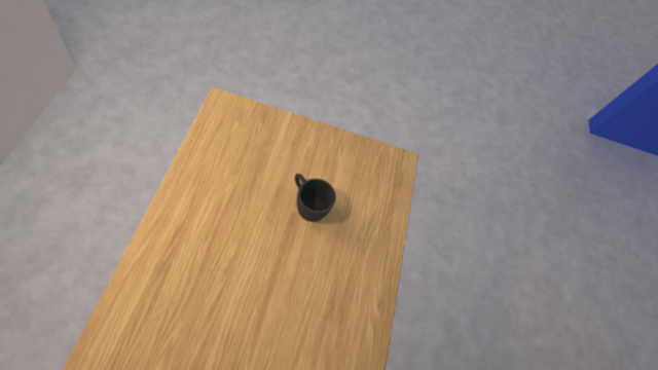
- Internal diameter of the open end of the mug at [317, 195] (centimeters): 7
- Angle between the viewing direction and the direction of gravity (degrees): 31
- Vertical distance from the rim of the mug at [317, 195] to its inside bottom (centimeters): 6
